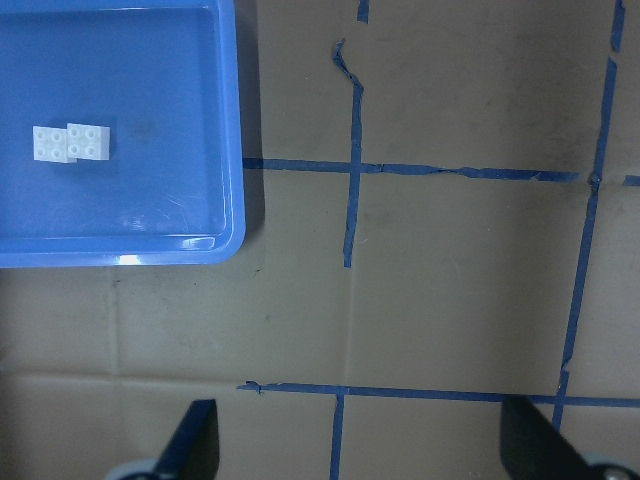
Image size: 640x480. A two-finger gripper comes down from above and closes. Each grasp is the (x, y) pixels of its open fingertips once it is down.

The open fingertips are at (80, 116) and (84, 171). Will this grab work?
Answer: Yes

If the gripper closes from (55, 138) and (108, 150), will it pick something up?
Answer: No

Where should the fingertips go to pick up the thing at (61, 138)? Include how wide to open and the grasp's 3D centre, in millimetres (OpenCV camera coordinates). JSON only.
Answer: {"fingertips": [[74, 114], [77, 173]], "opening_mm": 57, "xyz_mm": [-244, -90, 451]}

